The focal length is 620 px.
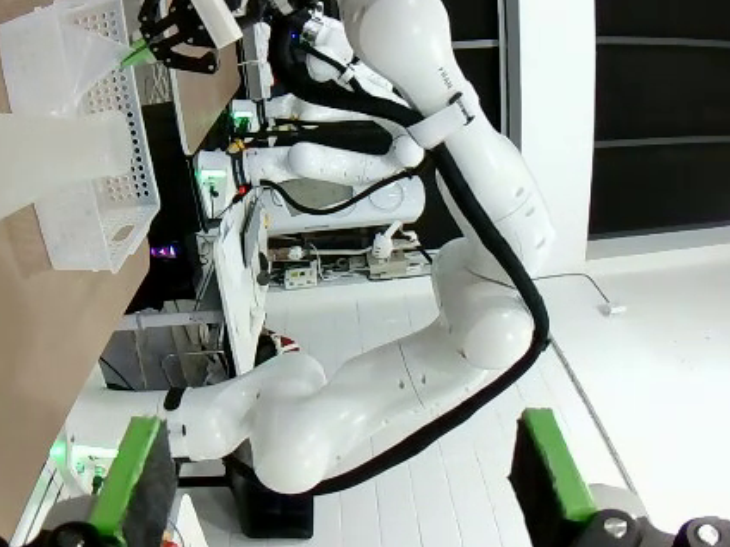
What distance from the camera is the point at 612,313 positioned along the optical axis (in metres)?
4.576

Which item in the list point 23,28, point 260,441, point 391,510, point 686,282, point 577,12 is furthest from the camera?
point 686,282

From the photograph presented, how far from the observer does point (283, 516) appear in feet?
10.044

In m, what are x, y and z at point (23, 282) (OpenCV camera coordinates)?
(-0.333, 0.011, 0.546)

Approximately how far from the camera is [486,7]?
4.478 metres

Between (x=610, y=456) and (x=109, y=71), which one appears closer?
(x=109, y=71)

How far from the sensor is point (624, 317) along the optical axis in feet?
14.768

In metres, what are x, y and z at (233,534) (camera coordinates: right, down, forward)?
(-0.688, 1.388, 3.062)

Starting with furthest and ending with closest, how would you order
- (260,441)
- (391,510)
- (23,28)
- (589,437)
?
(589,437) > (391,510) > (260,441) > (23,28)

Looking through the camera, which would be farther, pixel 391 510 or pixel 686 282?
pixel 686 282

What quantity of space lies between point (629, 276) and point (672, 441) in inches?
77.89

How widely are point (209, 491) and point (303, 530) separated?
2.196 feet

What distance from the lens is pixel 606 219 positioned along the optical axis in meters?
5.164

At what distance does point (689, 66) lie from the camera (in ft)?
14.946

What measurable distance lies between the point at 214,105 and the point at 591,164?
3727mm

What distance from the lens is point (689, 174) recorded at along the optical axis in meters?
5.011

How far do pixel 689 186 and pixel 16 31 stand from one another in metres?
5.638

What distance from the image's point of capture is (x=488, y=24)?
4.546m

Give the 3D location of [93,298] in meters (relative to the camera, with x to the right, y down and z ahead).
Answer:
(-0.335, 0.032, 0.722)

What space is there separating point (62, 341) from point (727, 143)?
5.723 meters

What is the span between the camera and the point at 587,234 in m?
5.213

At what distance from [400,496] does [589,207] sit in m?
3.071

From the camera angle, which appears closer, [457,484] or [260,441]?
[260,441]
